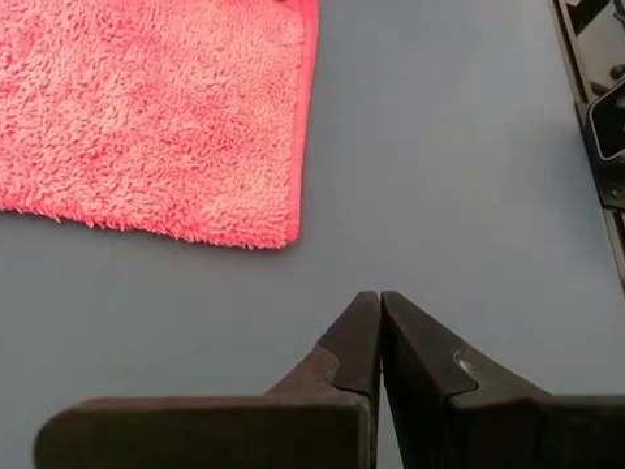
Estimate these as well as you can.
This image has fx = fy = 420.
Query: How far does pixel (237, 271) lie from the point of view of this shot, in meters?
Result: 0.164 meters
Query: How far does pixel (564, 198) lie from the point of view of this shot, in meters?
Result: 0.228 meters
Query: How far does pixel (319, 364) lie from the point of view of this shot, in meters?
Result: 0.067 meters
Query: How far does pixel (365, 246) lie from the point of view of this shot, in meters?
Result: 0.182 meters
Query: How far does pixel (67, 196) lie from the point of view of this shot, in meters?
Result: 0.157 meters
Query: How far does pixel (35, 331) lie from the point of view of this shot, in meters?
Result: 0.138 meters
